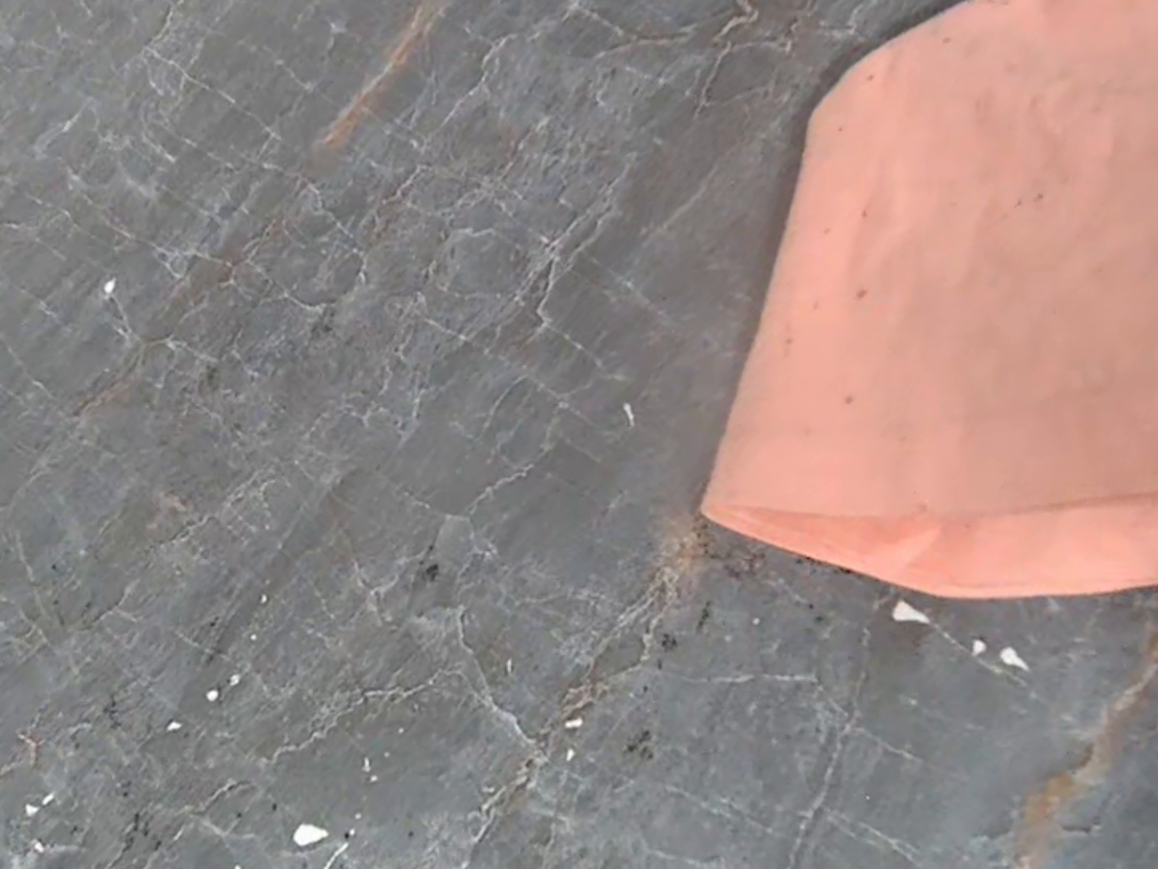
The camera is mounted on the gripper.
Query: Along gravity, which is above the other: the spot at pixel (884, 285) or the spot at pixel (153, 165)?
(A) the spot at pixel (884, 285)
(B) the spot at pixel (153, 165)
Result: A
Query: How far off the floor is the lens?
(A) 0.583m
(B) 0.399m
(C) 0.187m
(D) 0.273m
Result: D
